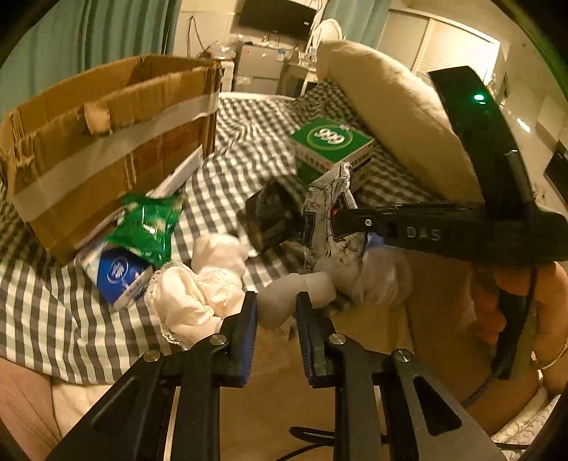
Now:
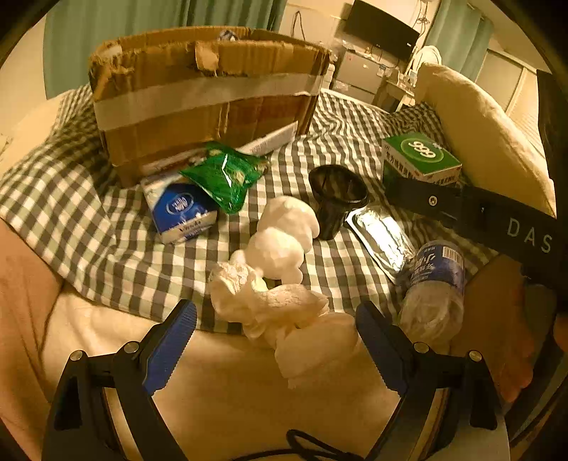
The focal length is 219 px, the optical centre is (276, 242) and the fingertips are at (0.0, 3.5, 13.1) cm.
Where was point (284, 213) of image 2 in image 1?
[212, 252]
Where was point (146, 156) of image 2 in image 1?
[72, 232]
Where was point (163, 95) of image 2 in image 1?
[69, 169]
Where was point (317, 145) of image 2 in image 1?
[226, 160]
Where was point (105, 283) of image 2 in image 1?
[85, 365]
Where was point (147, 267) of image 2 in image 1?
[113, 339]
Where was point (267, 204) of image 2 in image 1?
[194, 243]
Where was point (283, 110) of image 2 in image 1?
[185, 138]
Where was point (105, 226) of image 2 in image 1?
[61, 312]
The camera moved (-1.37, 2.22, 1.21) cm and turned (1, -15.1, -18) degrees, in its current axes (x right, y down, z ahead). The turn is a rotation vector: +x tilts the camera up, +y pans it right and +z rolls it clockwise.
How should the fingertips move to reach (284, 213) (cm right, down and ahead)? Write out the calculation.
In image 1: (212, 252)
Lens distortion: small
Corrected for the turn = (212, 252) rotated by (-1, 15.1, 18) degrees = (270, 245)
Disparity in y = 245 - 213 = 32 px
Pixels from centre = 245 - 242 = 3 px
Depth = (focal length * move down - pixels from centre * move ahead) / disparity = (219 * 2.22 - 3 * 1.21) / 32 = (486.18 - 3.63) / 32 = 482.55 / 32 = 15.1 cm
Right of the camera = (x - centre x) * depth / focal length = (284 - 276) * 15.1 / 219 = 0.6 cm
Down from the camera = (y - centre y) * depth / focal length = (213 - 242) * 15.1 / 219 = -2.0 cm
Offset = (right, down, depth) - fingertips = (0.6, -2.0, 15.1) - (0.0, 3.5, 13.1) = (0.6, -5.5, 2.0) cm
Between the fingers? no
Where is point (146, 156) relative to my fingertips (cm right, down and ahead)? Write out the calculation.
In image 1: (72, 232)
Lens distortion: too large to triangulate
Depth ~ 16.9 cm
Right of the camera ~ -12.3 cm
Down from the camera ~ -8.1 cm
Offset = (right, down, depth) - fingertips = (-12.3, -8.1, 16.9) - (0.0, 3.5, 13.1) = (-12.3, -11.6, 3.8) cm
Between the fingers? no
